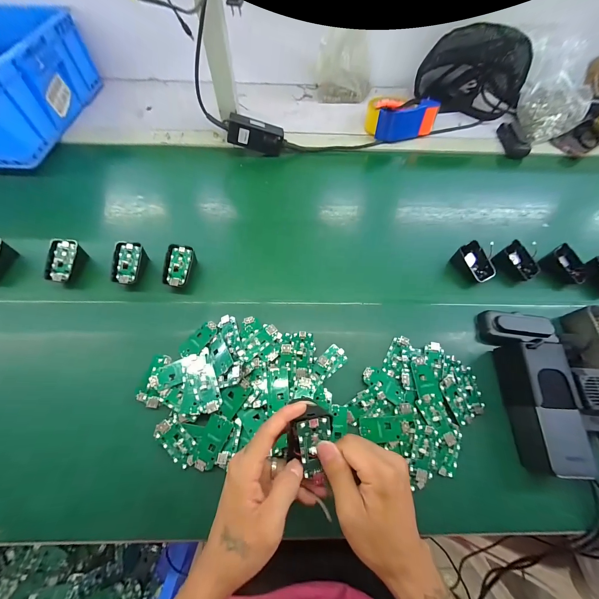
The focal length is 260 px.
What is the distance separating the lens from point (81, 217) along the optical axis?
0.778 metres

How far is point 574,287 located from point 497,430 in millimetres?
317

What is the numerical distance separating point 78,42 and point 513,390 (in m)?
1.154

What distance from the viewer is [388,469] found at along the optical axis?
8.99 inches

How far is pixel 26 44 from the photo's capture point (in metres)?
0.525

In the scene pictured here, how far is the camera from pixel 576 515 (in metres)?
0.322

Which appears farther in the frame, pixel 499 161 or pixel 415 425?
pixel 499 161

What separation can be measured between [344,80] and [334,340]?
673mm

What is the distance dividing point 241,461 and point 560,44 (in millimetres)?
1042

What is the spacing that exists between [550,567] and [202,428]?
0.785m

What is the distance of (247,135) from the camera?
1.824ft

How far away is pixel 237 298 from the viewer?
82.1 cm

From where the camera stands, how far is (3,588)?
503 millimetres

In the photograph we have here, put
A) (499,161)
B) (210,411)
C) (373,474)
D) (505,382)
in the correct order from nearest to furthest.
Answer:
(373,474) → (210,411) → (505,382) → (499,161)

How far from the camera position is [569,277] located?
0.460m

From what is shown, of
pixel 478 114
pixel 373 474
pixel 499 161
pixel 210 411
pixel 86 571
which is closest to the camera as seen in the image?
pixel 373 474

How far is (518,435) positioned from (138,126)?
38.95 inches

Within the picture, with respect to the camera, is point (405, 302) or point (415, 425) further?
point (405, 302)

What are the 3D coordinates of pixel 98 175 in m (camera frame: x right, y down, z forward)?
(-0.558, -0.343, 0.730)

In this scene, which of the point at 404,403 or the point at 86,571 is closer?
the point at 404,403

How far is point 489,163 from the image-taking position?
0.650m

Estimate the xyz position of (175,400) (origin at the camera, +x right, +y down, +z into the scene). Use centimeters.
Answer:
(-16.5, 13.5, 35.0)

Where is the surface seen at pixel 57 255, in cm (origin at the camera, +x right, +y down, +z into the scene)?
(-39.4, -7.1, 42.9)
